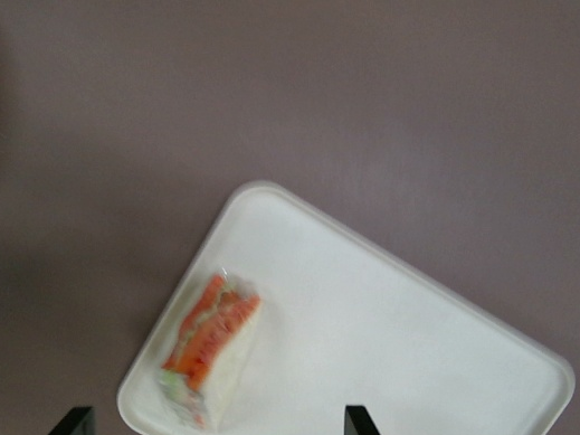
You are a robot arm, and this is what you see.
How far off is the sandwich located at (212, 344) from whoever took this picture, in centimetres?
About 33.6 cm.

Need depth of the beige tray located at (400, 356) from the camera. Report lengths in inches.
15.8 in or so.

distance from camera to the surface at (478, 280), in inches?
15.8 in from the camera.

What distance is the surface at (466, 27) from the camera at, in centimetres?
The depth is 38.5 cm.

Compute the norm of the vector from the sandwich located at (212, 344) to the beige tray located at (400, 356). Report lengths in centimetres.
Roughly 17.9 cm.

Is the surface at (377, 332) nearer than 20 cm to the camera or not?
No.

